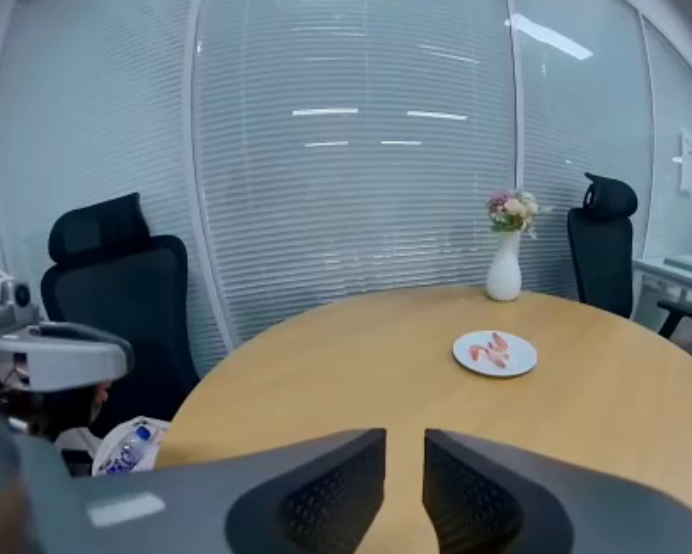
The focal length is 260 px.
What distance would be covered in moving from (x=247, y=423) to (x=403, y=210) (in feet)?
2.444

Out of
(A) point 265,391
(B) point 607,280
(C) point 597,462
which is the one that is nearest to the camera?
(C) point 597,462

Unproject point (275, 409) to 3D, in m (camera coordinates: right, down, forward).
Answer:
(-0.113, 0.196, 0.361)

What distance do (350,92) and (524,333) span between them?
2.793 feet

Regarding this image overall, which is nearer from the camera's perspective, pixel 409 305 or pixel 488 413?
pixel 488 413

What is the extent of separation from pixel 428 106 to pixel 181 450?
1049 mm

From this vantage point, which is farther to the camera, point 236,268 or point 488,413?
point 236,268

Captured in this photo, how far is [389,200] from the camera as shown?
0.833m

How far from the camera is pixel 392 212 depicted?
842 millimetres

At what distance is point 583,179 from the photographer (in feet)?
2.661

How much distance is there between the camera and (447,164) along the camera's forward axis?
0.807 metres

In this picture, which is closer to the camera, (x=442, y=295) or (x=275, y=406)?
(x=275, y=406)

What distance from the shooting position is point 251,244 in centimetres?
85.1

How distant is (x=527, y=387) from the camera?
30.2 cm

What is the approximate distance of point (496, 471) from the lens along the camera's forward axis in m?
0.060

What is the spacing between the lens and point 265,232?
84.5 centimetres

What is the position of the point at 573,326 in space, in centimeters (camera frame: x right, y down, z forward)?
(51.9, 10.5, 43.9)

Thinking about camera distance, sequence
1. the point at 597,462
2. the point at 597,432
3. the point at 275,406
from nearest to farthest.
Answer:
the point at 597,462, the point at 597,432, the point at 275,406

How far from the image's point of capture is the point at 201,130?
754 millimetres

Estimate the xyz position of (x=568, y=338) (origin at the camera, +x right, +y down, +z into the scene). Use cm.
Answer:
(45.9, 12.2, 39.9)

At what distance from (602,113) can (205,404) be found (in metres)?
1.742

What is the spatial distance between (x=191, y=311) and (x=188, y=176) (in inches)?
17.29

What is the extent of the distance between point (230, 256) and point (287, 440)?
0.691 meters
